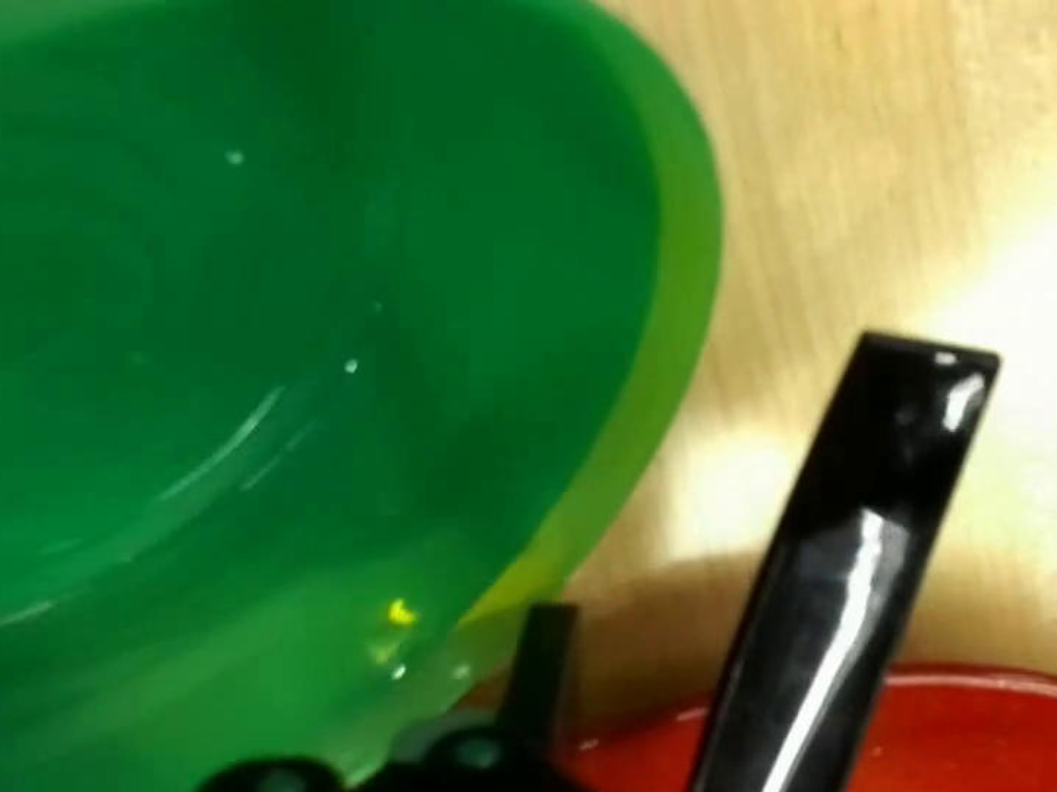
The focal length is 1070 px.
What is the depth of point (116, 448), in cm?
15.1
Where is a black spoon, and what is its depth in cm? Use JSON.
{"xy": [835, 630], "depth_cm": 11.8}
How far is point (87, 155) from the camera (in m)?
0.134
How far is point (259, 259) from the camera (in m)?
0.147
